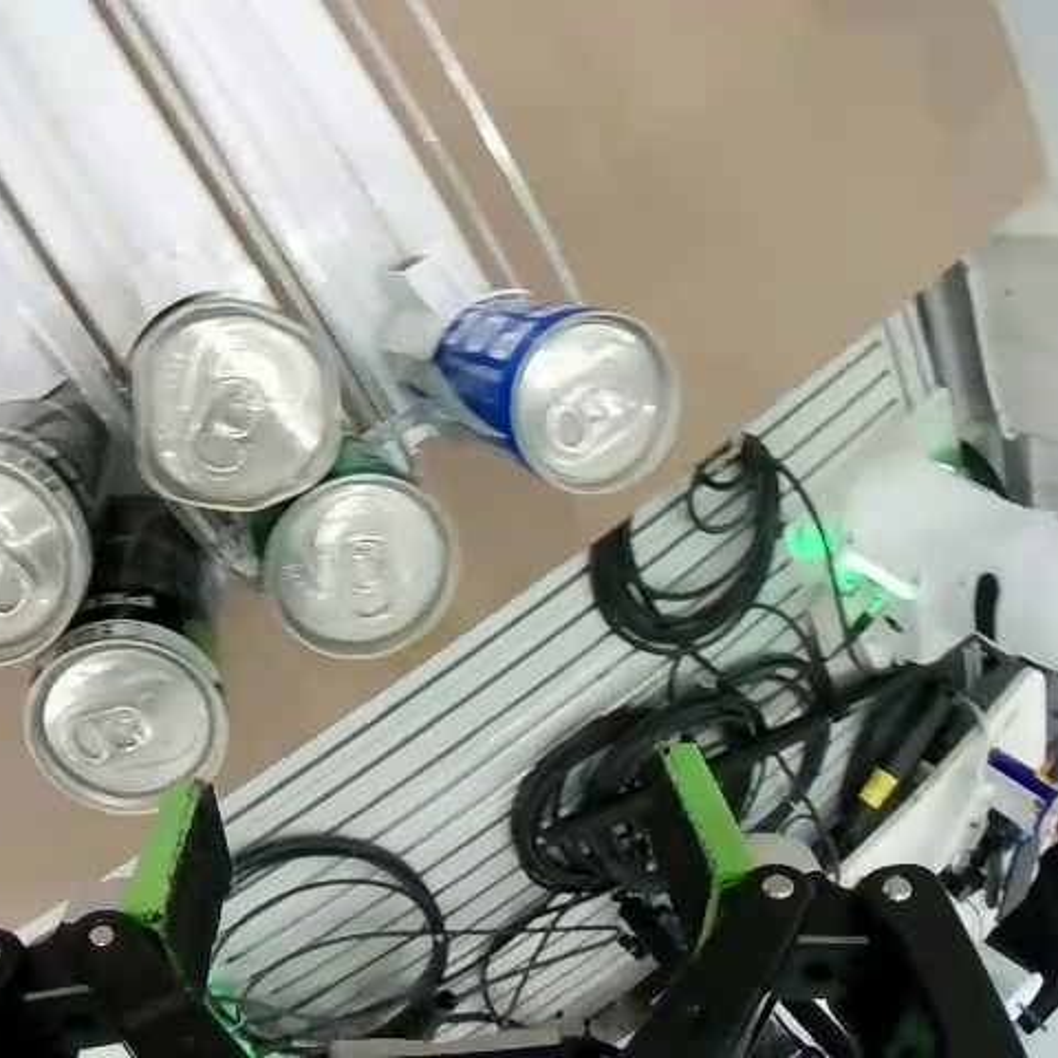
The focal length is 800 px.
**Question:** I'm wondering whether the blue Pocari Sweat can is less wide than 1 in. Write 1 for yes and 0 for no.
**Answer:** 0

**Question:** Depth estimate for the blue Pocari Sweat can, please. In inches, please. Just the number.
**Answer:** 8.3

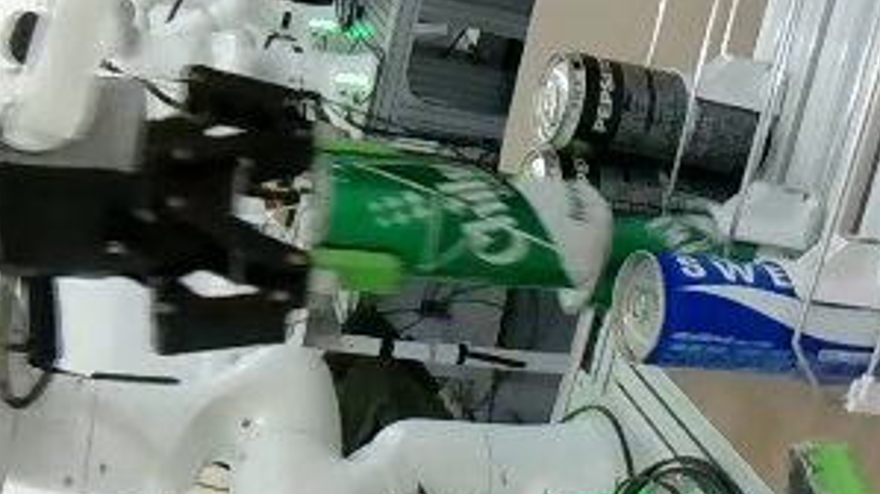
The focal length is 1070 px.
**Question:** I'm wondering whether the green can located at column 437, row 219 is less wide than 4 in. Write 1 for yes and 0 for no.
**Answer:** 1

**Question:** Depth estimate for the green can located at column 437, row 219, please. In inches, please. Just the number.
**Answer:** 18.1

